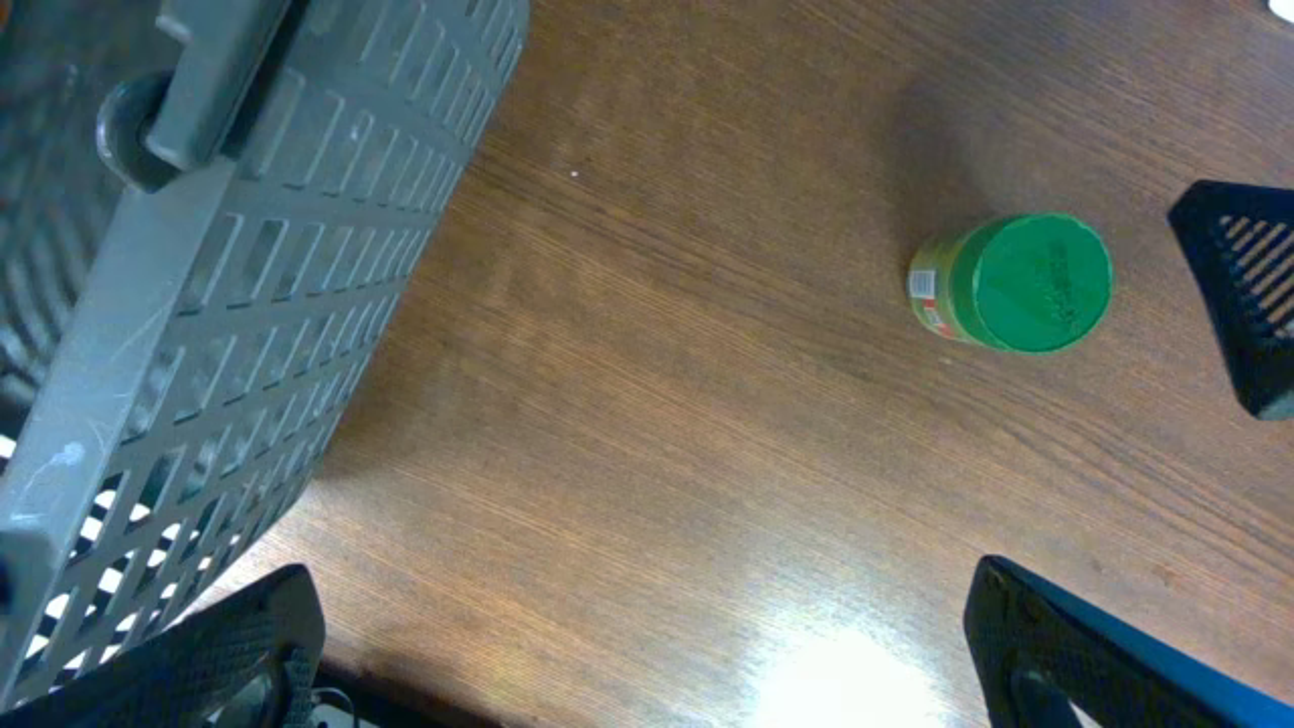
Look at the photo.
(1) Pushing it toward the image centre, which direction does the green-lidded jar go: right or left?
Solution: left
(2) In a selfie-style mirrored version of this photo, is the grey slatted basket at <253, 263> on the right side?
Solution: yes
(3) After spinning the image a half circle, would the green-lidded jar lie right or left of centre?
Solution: left
